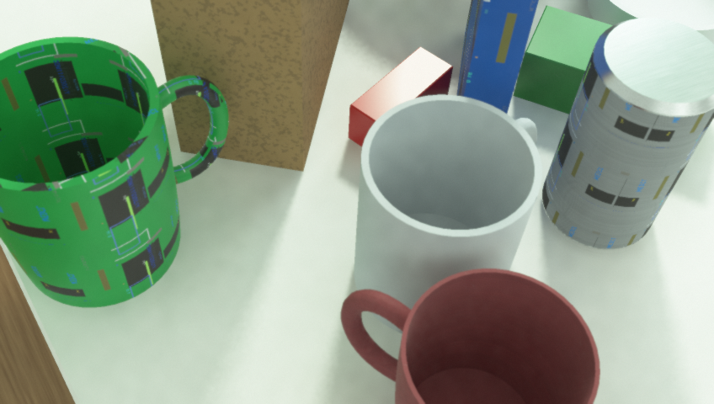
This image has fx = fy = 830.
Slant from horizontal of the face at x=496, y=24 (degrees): 90
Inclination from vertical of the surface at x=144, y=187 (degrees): 1
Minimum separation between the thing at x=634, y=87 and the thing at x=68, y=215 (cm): 18.2
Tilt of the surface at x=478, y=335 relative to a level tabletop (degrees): 85
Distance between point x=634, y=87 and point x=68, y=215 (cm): 26.5
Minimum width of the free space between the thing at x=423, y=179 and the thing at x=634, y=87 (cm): 1.6
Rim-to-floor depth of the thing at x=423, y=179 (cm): 9.6
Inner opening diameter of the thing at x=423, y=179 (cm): 7.7
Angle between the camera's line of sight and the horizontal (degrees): 54
